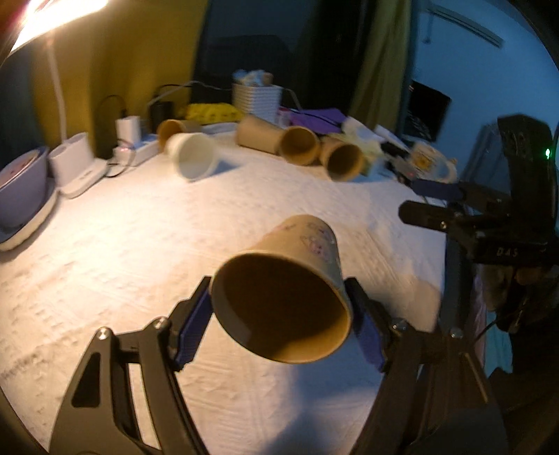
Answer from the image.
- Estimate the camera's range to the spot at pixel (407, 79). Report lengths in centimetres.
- approximately 82.9 centimetres
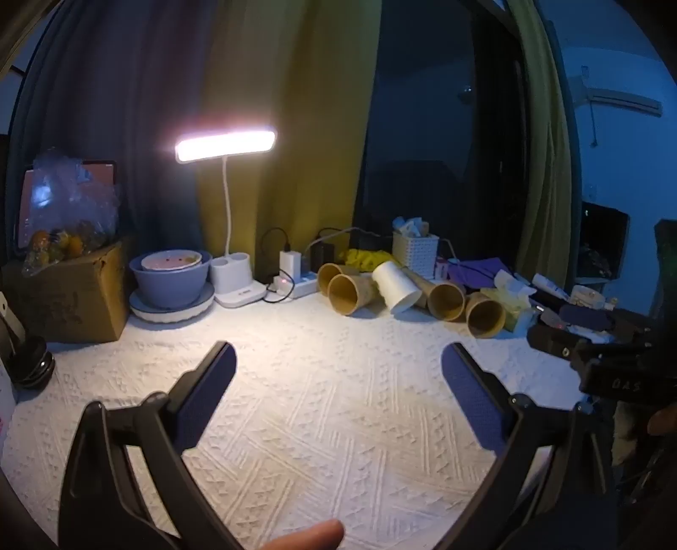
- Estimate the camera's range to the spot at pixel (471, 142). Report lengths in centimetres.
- approximately 105.4 centimetres
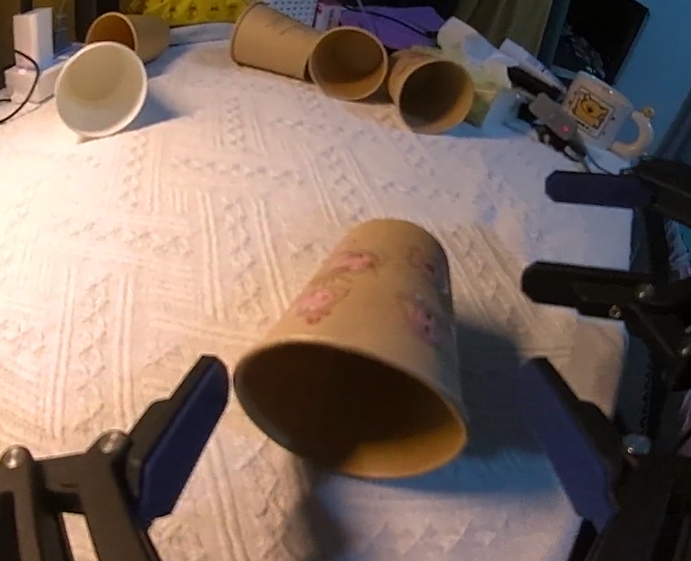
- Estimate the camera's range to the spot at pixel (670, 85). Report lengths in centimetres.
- approximately 134.3 centimetres
